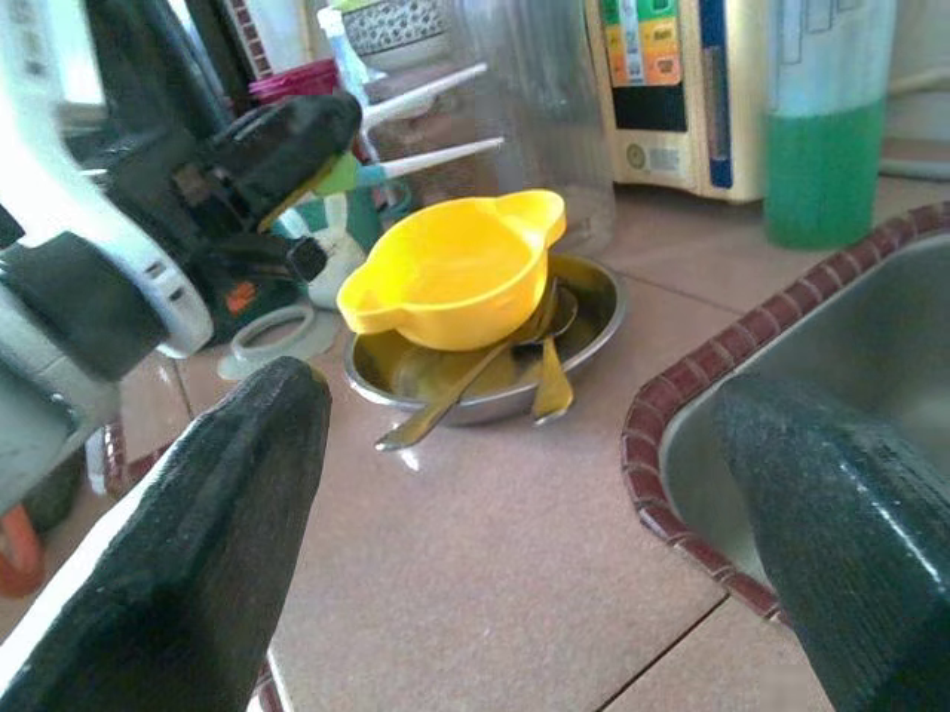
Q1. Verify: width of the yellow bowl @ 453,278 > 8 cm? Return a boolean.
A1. true

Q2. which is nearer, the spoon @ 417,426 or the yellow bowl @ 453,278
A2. spoon

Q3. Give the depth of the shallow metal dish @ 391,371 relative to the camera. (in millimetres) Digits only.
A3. 339

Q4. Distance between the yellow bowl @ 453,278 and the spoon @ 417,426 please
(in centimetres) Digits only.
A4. 12.1

